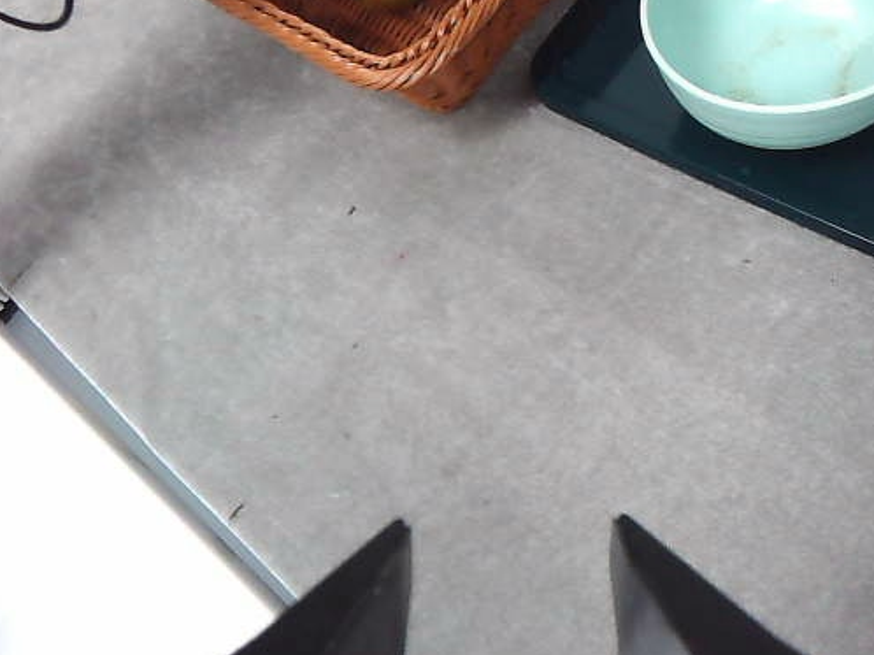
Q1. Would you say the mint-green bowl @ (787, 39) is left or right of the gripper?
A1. right

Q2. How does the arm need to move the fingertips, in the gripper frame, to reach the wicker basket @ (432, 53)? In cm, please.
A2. 3.3 to the left / 6.9 up / 26.6 forward

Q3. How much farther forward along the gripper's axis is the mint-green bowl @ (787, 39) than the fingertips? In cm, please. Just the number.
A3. 28.0

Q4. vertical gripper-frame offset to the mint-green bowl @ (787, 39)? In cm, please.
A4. 7.5 up

